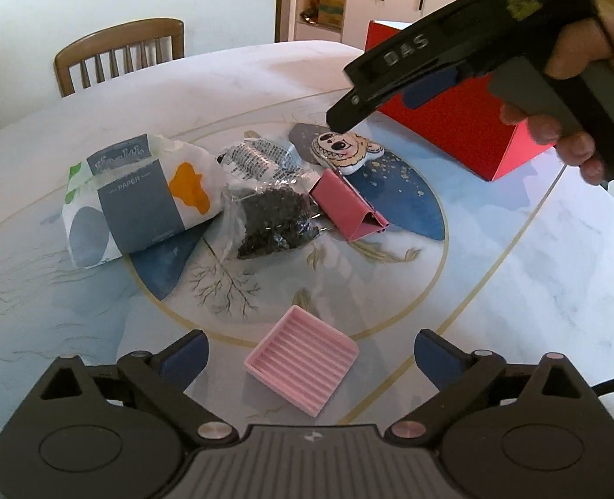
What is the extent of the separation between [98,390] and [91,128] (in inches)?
14.84

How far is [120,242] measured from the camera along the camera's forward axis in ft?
0.599

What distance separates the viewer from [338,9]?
7.224 ft

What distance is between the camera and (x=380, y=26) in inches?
12.14

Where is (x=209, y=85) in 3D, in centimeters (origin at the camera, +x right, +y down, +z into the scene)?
(-13.6, -22.7, 40.3)

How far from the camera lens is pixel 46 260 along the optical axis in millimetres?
188

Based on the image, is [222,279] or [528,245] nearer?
[222,279]

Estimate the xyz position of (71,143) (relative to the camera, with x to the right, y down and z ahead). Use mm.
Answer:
(-275, -124, 298)

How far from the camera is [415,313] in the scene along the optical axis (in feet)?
0.610

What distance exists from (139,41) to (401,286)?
1.138m

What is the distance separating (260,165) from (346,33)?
8.786 ft

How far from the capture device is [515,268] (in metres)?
0.217

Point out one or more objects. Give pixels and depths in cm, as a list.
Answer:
- pink tray (301, 371): 15.4 cm

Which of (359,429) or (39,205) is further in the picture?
(39,205)

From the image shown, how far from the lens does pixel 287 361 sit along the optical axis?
157 mm

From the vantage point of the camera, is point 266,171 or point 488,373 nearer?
point 488,373

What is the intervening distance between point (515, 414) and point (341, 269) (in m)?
0.153

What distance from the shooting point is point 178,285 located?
0.187 m
